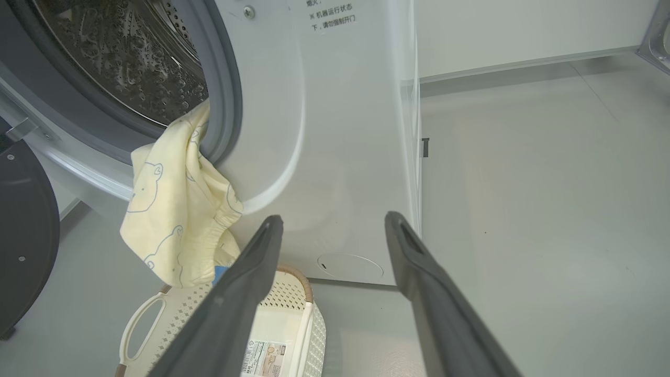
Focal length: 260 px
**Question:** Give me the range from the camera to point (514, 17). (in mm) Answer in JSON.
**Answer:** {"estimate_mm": 586}

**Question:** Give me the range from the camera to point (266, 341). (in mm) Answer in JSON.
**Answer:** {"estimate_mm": 453}

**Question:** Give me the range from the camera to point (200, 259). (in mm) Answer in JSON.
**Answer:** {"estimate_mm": 316}

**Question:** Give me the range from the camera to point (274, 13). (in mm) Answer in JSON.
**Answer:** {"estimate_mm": 176}

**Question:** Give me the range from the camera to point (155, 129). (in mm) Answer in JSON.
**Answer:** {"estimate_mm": 387}

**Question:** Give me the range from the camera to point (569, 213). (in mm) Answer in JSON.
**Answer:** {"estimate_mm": 452}

